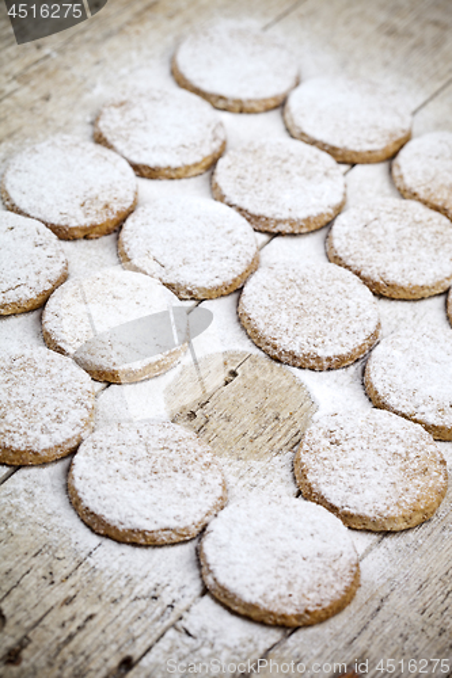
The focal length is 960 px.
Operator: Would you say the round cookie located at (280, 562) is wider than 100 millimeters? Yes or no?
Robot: no
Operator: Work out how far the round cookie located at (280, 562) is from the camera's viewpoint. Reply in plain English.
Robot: That's 388 millimeters.
